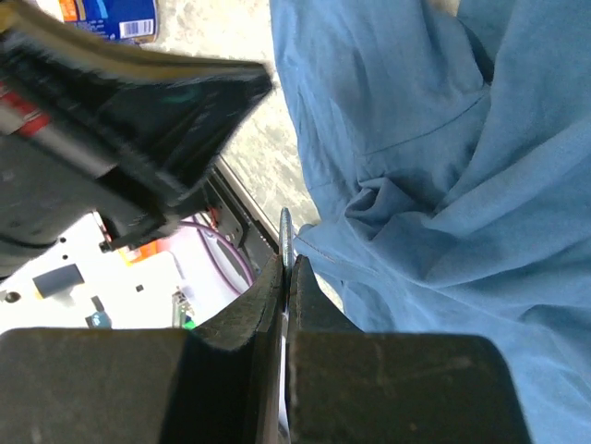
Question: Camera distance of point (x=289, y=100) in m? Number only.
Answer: 0.301

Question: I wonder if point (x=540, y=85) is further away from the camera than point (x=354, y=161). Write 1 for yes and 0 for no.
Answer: 0

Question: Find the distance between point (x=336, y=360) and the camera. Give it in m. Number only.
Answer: 0.032

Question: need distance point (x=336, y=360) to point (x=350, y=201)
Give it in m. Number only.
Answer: 0.240

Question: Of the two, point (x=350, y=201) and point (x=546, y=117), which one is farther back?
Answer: point (x=350, y=201)

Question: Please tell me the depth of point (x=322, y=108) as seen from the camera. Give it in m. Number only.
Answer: 0.277

